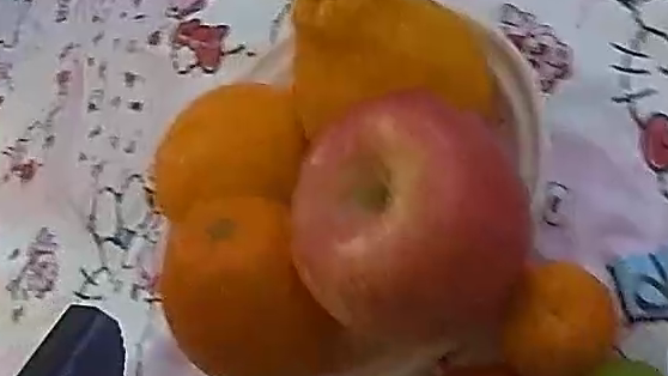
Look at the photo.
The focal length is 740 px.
> Quick one: tapping the red apple to move it farther from the largest orange at (242, 316). right or left side, as seen in the image?
left
> Suppose the picture is spun 180°: on which side of the largest orange at (242, 316) does the red apple land, right or left?
left
